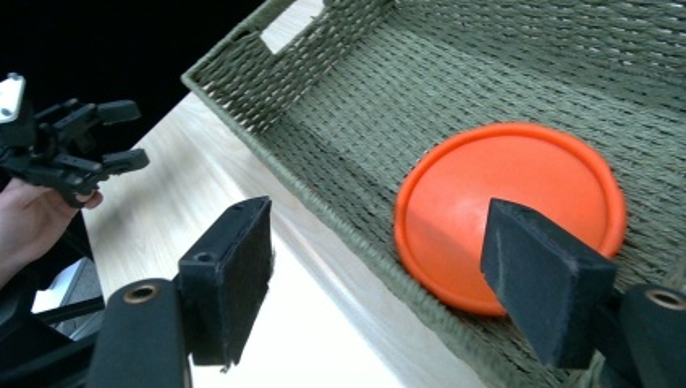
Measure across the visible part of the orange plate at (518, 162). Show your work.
Actual size ≈ 15.1 cm
Edge pixels: (405, 264), (602, 159)
Apparent size = sqrt((602 - 405)^2 + (264 - 159)^2) = 223 px
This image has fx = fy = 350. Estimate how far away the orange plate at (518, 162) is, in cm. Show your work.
Distance = focal length * actual size / apparent size = 350 * 15.1 / 223 = 23.7 cm
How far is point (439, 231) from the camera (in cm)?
26.4
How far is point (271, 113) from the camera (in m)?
0.419
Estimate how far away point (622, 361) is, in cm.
6.2
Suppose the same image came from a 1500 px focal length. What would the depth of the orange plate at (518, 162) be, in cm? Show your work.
Distance = focal length * actual size / apparent size = 1500 * 15.1 / 223 = 101.6 cm
